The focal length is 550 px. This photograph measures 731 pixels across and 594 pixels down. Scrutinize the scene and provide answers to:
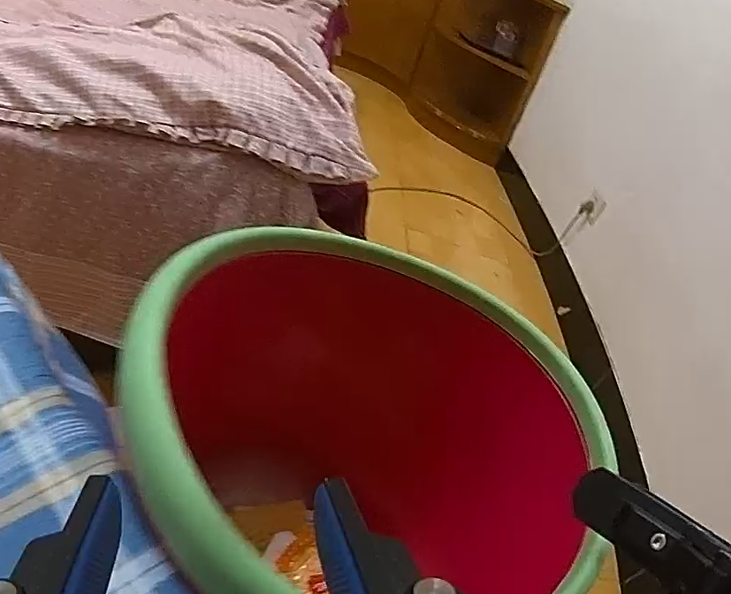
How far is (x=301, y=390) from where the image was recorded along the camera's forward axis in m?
0.35

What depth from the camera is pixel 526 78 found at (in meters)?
2.09

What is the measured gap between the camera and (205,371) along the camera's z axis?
0.912 ft

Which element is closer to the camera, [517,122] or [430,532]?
[430,532]

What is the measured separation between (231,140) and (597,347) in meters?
1.11

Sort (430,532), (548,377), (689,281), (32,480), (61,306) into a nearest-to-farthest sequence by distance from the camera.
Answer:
(32,480), (548,377), (430,532), (61,306), (689,281)

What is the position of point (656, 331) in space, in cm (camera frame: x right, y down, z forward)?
(68.8, 5.8, 113.8)

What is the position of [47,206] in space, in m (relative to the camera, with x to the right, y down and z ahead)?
(-0.390, -0.124, 0.591)

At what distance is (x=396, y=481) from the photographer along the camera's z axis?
0.39 metres

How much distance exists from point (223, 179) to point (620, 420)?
1.03m

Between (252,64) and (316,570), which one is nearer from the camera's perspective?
(316,570)

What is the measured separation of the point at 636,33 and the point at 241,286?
5.559ft

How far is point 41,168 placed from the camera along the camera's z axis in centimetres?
56.5

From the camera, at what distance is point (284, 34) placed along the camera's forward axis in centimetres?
88.5

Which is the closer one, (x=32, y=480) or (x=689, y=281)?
(x=32, y=480)

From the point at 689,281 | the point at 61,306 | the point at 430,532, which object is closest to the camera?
the point at 430,532

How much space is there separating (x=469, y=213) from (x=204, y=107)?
1.38 metres

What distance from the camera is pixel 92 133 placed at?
0.57 metres

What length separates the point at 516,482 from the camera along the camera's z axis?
30.7 centimetres

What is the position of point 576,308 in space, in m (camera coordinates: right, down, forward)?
(0.614, 0.021, 1.484)

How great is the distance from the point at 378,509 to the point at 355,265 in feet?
0.66

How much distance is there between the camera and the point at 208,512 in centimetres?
15.1

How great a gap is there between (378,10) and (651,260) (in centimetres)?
195.4
